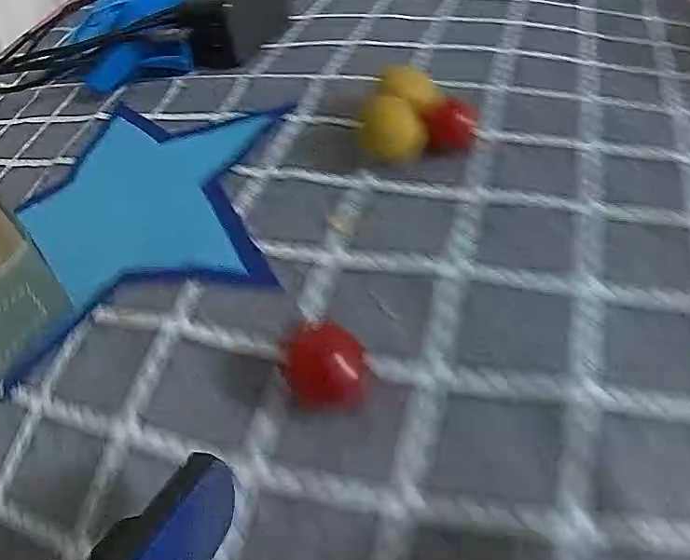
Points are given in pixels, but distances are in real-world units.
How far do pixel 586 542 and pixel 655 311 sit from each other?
3.06 inches

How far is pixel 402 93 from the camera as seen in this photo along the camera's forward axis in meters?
0.224

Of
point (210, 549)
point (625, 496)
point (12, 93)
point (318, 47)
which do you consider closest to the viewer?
point (210, 549)

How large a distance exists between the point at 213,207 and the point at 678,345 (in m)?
0.174

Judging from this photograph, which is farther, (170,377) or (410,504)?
(170,377)

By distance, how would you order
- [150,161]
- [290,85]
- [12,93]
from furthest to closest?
[12,93] → [290,85] → [150,161]

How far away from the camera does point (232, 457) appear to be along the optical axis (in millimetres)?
153

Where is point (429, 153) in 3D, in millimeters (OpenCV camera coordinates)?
(33, -51, 225)

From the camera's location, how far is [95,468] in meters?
0.156

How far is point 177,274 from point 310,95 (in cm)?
11.7

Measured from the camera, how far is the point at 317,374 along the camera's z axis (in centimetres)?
15.0

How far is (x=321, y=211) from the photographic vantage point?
0.212m

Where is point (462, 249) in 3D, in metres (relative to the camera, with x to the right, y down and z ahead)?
(0.039, -0.010, 0.189)

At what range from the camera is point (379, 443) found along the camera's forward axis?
0.149 meters

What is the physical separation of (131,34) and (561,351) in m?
0.290

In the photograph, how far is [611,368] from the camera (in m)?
0.150

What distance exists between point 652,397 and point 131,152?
0.243m

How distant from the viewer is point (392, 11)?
32.6cm

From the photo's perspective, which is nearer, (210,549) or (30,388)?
(210,549)

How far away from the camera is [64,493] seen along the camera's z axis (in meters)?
0.152

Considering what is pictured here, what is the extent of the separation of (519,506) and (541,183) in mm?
124

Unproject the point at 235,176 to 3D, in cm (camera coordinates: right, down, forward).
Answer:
(-4.6, -4.2, 23.3)

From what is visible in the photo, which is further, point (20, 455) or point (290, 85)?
point (290, 85)
